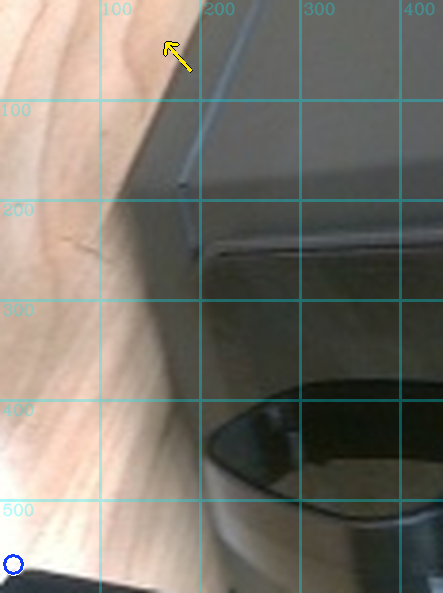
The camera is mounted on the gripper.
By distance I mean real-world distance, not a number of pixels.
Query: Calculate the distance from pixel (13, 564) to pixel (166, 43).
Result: I get 5 inches.
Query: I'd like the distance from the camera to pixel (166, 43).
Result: Roughly 8 inches from the viewpoint.
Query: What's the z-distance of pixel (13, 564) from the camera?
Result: Pixel (13, 564) sits about 7 inches away.
